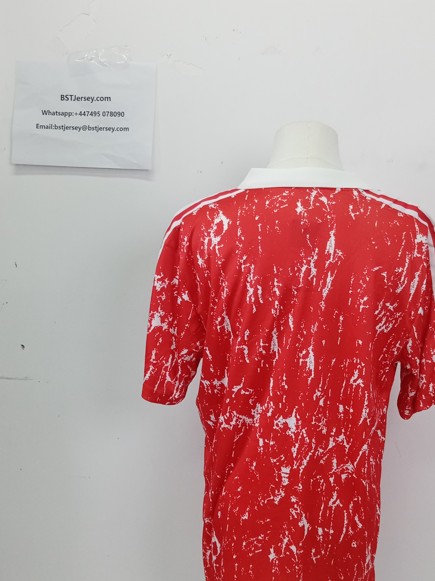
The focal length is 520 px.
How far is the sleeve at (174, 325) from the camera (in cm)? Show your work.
Edge pixels: (181, 224), (164, 404)
Actual size ≈ 30.2 cm
Size in the image = √((181 - 164)² + (404 - 224)²) = 181 px
Depth = focal length · actual size / size in the image = 520 · 30.2 / 181 = 86.8 cm
